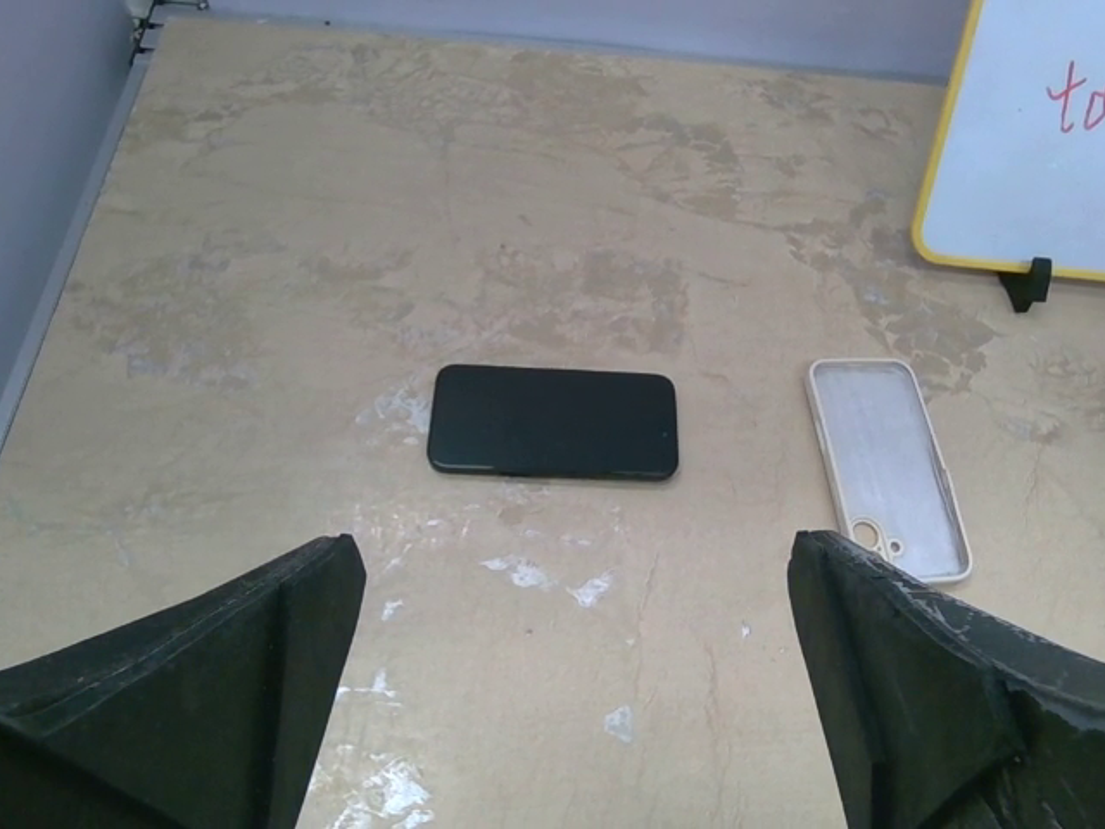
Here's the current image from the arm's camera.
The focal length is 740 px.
### Estimate the physical length of the black phone at (527, 422) from the picture. Answer in centimetres.
14.4

### So how far is the black phone at (527, 422) from the white plastic phone case at (872, 423) (centimetres)?
22.2

